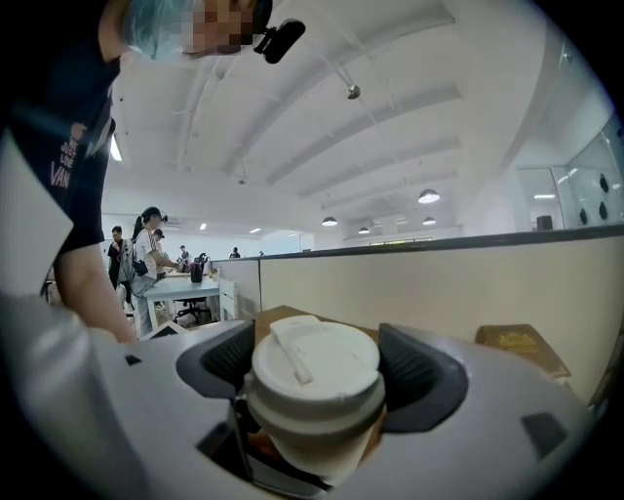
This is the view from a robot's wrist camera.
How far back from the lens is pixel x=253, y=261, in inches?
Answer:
roughly 40.2 inches
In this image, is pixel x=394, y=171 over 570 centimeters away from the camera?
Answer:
no
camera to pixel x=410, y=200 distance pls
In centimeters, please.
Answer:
roughly 475.8 centimeters
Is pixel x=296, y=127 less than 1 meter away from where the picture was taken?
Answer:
no
